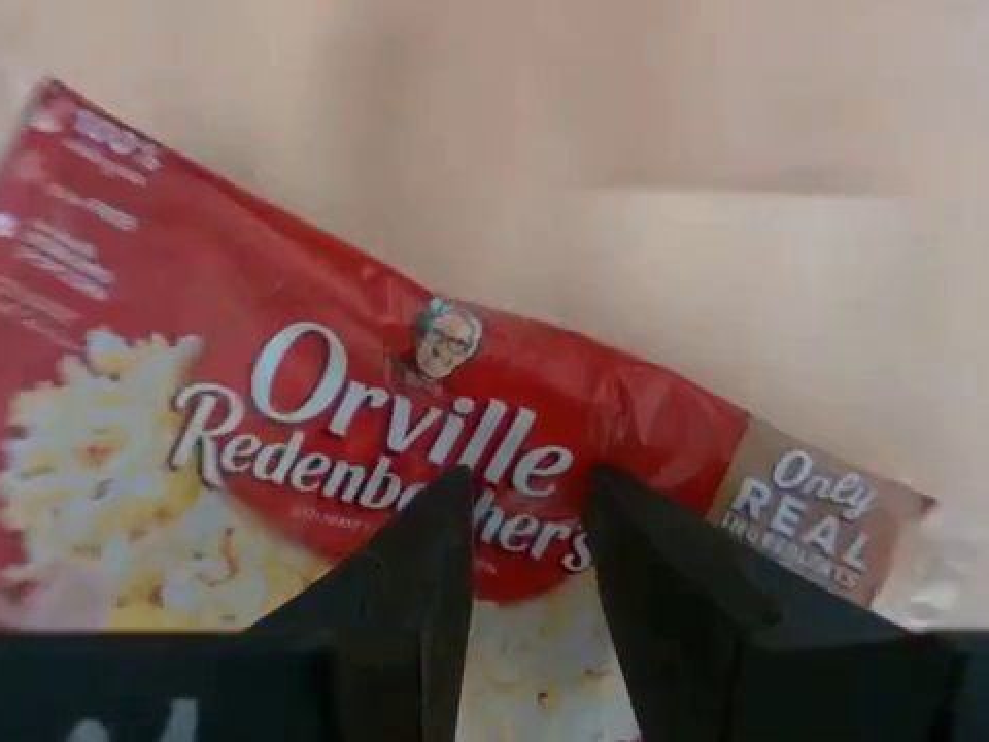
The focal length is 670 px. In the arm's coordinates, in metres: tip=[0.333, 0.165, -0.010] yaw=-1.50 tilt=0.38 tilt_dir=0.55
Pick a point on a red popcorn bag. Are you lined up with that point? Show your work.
Red popcorn bag: at (200, 390)
Going straight down, the gripper lands at: (541, 486)
Gap right in the image ~ -0.050 m
Gap up in the image ~ 0.017 m
Image right, in the arm's axes = (cos(yaw), sin(yaw)) = (cos(-1.50), sin(-1.50)) = (0.071, -0.997)
Image up, in the arm's axes = (-sin(yaw), cos(yaw)) = (0.997, 0.071)
Move = gap right * image right + gap up * image up = -0.050 * (0.071, -0.997) + 0.017 * (0.997, 0.071) = (0.013, 0.051) m
Goal = tip + move = (0.333, 0.165) + (0.013, 0.051) = (0.346, 0.216) m
Distance to move = sqrt(0.013**2 + 0.051**2) = 0.053 m
Lined up (within 0.02 m)? 0.053 >= 0.02, so no
